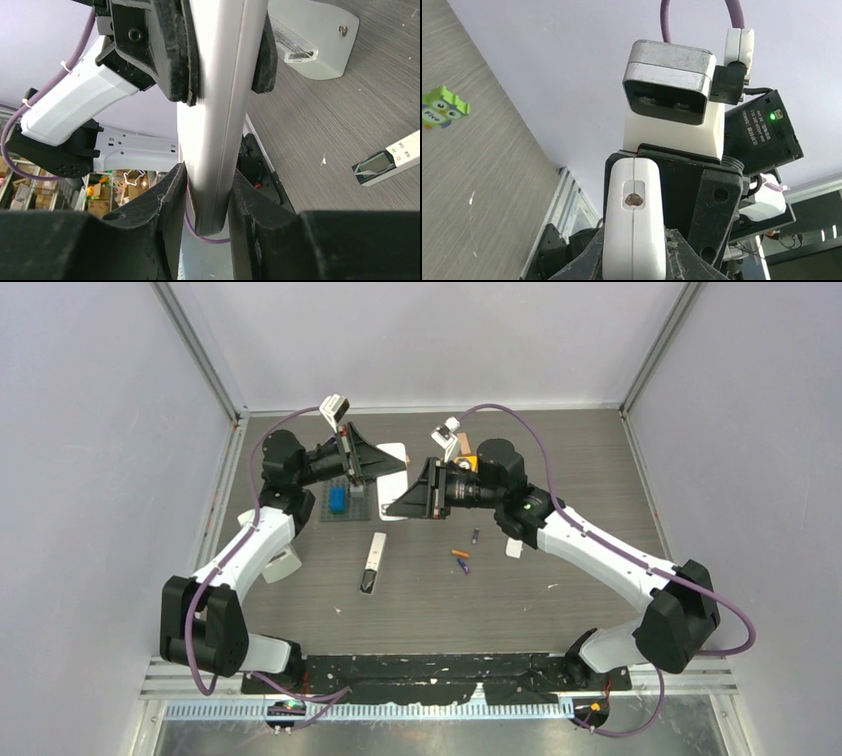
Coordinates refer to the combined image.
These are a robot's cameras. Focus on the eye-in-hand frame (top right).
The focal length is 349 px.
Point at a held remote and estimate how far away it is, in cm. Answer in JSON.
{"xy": [633, 220], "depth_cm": 9.7}
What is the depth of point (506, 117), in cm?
71.2
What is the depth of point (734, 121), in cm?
26.1
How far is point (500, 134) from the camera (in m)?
0.672
